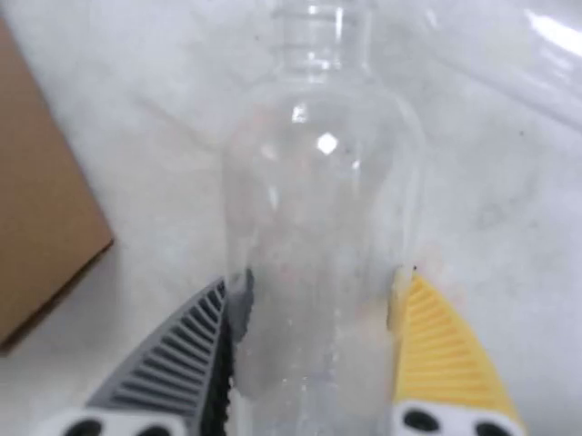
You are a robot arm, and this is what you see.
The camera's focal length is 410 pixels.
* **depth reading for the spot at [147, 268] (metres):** 0.128
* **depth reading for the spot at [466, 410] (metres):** 0.092
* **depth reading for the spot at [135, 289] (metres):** 0.130
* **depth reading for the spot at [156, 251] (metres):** 0.126
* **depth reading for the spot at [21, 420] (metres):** 0.149
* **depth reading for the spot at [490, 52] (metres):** 0.103
